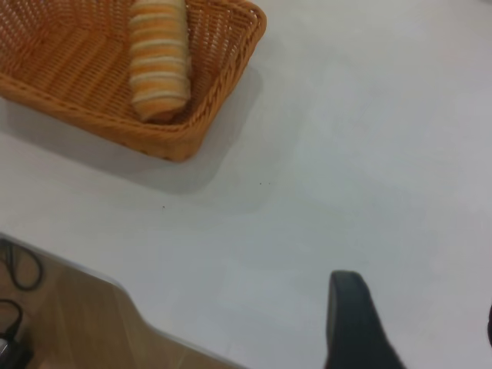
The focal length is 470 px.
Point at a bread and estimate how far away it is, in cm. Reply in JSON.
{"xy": [159, 58], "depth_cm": 47.3}
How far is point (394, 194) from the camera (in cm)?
48.8
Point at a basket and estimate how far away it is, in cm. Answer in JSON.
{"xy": [208, 115], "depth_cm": 40.5}
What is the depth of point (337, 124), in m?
0.53
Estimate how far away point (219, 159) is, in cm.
49.6
